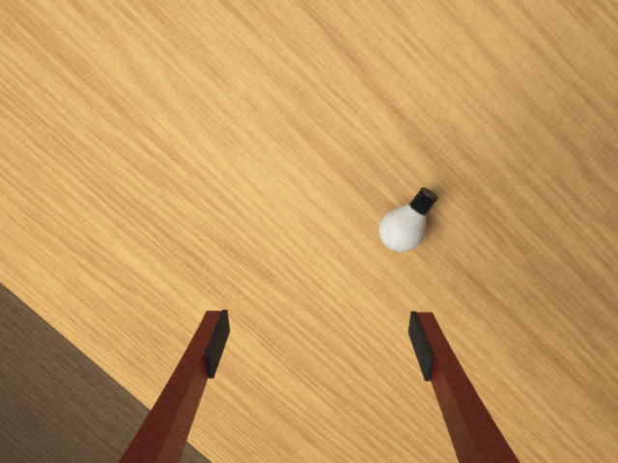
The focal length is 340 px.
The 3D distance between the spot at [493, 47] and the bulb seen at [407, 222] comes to 11.3 centimeters.
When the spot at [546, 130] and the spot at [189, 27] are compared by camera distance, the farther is the spot at [189, 27].
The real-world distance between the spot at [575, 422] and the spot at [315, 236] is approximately 26.2 centimeters.
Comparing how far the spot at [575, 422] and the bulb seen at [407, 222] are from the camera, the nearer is the bulb seen at [407, 222].
